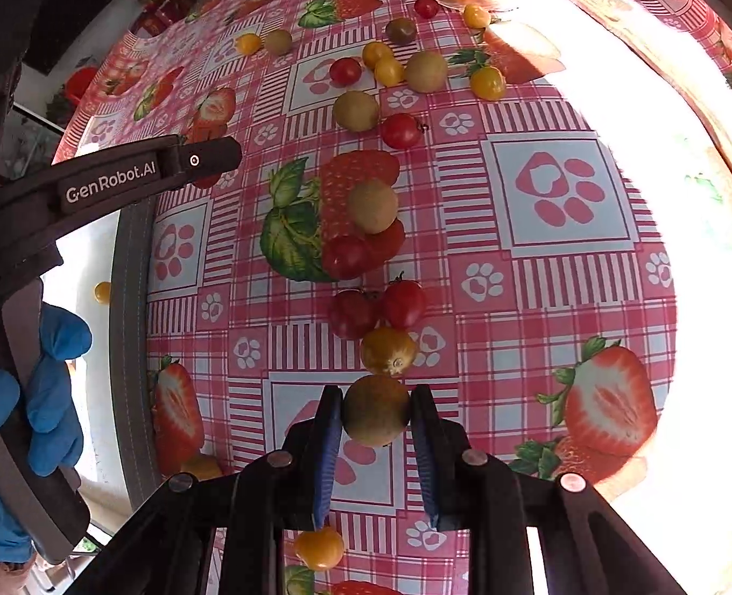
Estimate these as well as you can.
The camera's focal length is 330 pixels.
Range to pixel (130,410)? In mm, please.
Pixel (130,410) sits about 177 millimetres away.

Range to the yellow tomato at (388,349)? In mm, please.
The yellow tomato at (388,349) sits about 135 millimetres away.

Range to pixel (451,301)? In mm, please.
Pixel (451,301) sits about 148 millimetres away.

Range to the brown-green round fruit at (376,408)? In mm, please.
The brown-green round fruit at (376,408) sits about 108 millimetres away.

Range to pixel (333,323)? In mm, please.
Pixel (333,323) sits about 147 millimetres away.

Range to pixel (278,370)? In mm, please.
Pixel (278,370) sits about 168 millimetres away.

